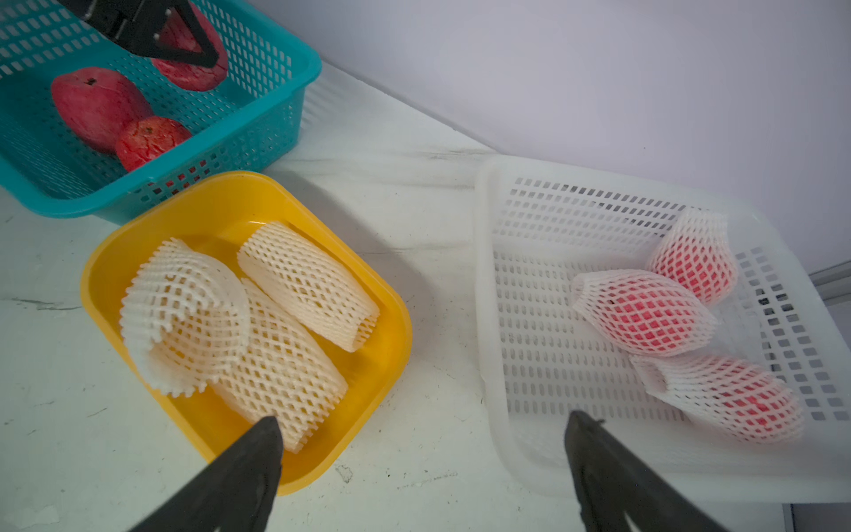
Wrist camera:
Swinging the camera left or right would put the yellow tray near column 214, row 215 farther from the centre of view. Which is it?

right

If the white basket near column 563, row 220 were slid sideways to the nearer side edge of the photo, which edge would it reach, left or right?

right

